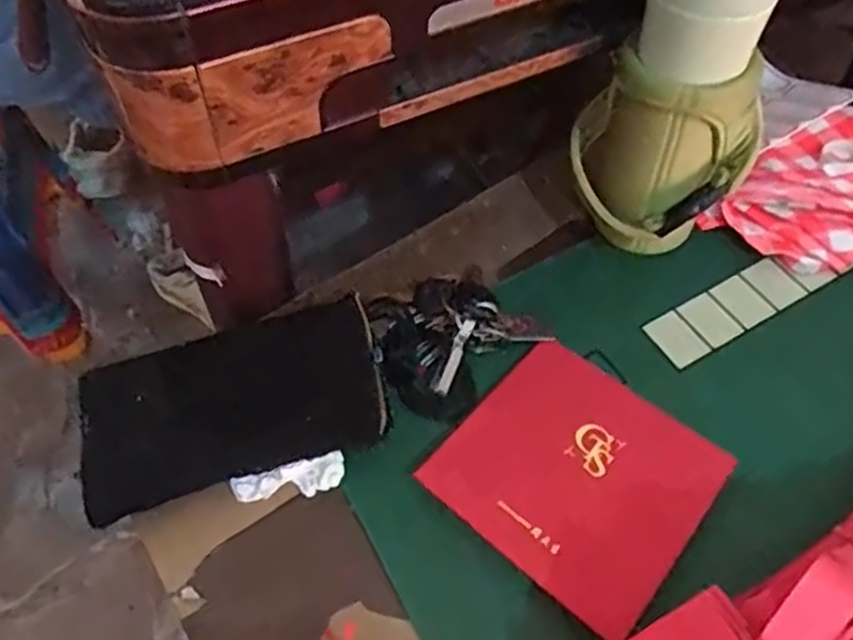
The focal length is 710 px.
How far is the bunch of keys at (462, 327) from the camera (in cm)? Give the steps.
Edge pixels: (387, 386), (493, 292)
True span ≈ 9.5 cm
Span in the image = √((493 − 387)² + (386 − 292)²) = 142 px
Distance = focal length × true span / span in the image = 710 × 9.5 / 142 = 47.5 cm
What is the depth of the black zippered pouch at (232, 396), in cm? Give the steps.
Edge pixels: (80, 457), (378, 365)
True span ≈ 20.0 cm
Span in the image = √((378 − 80)² + (457 − 365)²) = 312 px
Distance = focal length × true span / span in the image = 710 × 20.0 / 312 = 45.5 cm
